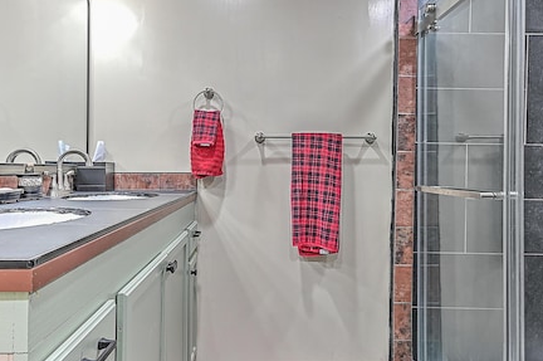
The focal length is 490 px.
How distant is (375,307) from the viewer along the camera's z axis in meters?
2.43

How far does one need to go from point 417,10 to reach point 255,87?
0.88 m

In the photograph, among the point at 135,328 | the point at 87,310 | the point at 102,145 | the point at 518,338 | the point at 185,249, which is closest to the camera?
the point at 87,310

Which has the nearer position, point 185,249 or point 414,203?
point 185,249

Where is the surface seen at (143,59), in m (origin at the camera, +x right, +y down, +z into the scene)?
(-0.63, -0.60, 2.37)

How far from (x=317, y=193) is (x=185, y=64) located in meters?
0.90

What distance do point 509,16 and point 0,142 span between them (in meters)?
1.80

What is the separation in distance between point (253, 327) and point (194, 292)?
1.34 ft

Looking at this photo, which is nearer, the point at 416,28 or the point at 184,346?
the point at 184,346

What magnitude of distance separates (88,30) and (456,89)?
174 centimetres

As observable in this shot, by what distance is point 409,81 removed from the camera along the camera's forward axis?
7.81 ft

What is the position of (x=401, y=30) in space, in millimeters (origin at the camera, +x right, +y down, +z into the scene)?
(636, -733, 2383)

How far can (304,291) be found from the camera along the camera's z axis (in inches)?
95.3

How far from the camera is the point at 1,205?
152 cm

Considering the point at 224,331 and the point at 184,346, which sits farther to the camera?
the point at 224,331

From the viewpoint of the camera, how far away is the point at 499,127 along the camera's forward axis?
5.48 feet

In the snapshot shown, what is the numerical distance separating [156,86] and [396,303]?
5.21 feet

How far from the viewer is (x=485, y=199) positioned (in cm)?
176

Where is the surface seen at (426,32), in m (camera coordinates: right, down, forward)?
(0.73, -0.70, 2.28)

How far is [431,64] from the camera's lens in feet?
7.39

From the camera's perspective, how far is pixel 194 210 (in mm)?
2272

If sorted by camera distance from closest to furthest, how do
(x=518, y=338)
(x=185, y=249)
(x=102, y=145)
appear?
(x=518, y=338) → (x=185, y=249) → (x=102, y=145)

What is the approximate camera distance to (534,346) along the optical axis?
95.2 inches
